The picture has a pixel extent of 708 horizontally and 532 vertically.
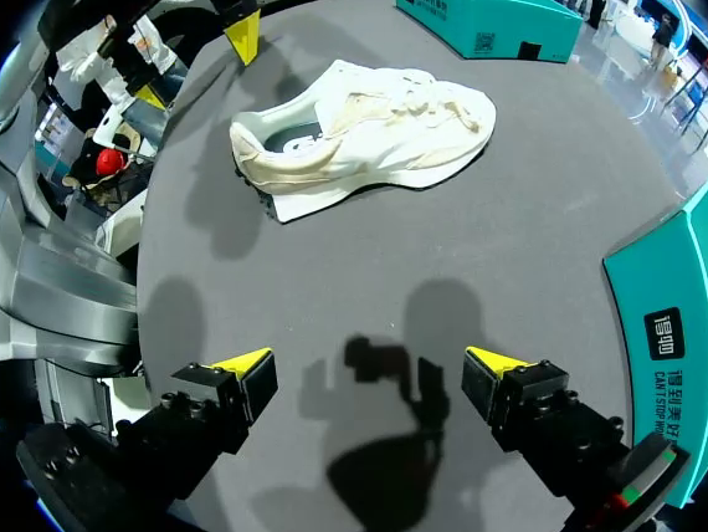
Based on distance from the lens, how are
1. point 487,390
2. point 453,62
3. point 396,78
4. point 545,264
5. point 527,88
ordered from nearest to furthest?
point 487,390 → point 396,78 → point 545,264 → point 527,88 → point 453,62

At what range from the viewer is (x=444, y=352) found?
8.63 inches

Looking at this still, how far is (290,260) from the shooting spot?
269 millimetres

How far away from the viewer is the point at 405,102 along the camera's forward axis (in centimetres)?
19.4

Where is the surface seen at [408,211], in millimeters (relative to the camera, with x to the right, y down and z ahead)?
(55, -56, 263)

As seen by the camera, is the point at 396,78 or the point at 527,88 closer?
the point at 396,78

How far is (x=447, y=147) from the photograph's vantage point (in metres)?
0.23

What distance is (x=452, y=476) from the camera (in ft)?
0.59

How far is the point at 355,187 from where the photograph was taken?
0.27 m

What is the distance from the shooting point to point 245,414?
0.08 metres

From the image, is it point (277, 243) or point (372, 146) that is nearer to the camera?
point (372, 146)

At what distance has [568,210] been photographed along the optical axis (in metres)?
0.23

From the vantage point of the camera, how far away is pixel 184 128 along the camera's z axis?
1.285 feet

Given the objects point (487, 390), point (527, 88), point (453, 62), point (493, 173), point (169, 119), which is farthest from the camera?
point (169, 119)

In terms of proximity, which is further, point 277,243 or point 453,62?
point 453,62

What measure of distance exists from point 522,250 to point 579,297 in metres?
0.09

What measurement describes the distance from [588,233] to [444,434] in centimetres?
27.7

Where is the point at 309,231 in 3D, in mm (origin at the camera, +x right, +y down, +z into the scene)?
(-47, -36, 275)

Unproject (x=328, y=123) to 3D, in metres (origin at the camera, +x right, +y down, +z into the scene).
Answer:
(-0.022, -0.117, 0.194)

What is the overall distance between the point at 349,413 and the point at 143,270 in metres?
0.35

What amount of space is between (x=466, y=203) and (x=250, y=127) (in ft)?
0.75

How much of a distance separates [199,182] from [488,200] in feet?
1.28

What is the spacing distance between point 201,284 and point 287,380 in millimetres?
156
